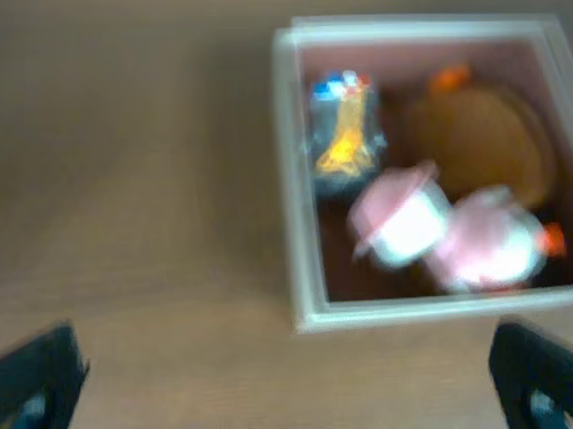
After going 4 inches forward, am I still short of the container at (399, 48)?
Yep
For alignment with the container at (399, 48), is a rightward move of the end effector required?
Yep
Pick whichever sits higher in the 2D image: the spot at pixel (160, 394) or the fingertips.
The fingertips
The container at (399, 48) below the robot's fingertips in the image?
Nope
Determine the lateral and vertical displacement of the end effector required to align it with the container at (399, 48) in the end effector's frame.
3.1 inches right, 1.2 inches up
